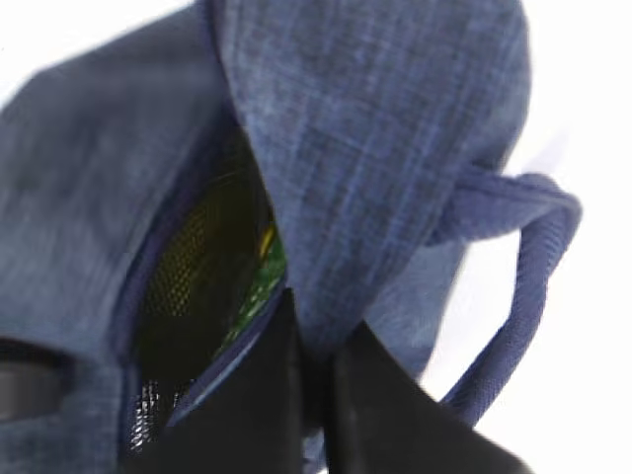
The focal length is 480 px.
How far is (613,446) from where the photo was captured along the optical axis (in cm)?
25.4

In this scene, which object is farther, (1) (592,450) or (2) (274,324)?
(1) (592,450)

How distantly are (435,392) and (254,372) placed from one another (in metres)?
0.24

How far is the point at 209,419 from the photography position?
0.07m

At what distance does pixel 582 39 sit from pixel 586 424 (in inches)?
7.96

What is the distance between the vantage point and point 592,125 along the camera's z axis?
253 mm

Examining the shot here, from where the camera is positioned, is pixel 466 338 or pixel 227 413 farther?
pixel 466 338

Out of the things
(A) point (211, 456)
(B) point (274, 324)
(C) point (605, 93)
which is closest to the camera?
(A) point (211, 456)

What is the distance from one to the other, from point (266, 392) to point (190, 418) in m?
0.01

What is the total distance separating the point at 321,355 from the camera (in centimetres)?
9.6

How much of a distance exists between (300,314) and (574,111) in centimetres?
22.3

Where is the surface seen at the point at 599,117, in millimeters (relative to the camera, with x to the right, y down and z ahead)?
(144, -52, 251)

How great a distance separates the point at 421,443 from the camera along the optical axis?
0.06 m

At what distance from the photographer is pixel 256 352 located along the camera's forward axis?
87 millimetres

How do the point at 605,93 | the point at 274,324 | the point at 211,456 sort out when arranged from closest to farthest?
the point at 211,456 < the point at 274,324 < the point at 605,93

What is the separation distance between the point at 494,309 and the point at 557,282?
36 mm

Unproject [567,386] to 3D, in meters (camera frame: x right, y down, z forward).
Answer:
(0.134, 0.090, 0.262)

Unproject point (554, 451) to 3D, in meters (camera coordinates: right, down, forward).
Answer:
(0.129, 0.127, 0.267)

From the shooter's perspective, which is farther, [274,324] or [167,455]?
[274,324]

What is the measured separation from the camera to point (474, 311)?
28.3cm

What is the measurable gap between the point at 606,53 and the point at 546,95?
0.03 metres

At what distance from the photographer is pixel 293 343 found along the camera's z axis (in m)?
0.09

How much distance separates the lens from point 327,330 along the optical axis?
9.4 centimetres
